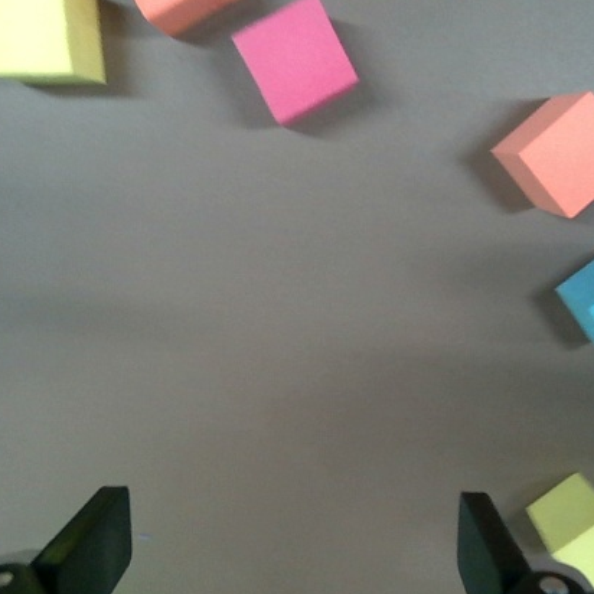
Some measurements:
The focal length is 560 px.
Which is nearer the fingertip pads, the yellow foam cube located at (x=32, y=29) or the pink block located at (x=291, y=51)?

the pink block

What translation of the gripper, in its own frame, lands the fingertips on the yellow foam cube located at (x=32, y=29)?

left: 17.7 cm, then up: 22.1 cm, then forward: 20.3 cm

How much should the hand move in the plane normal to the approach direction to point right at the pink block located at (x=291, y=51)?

left: 1.4 cm, then up: 20.8 cm

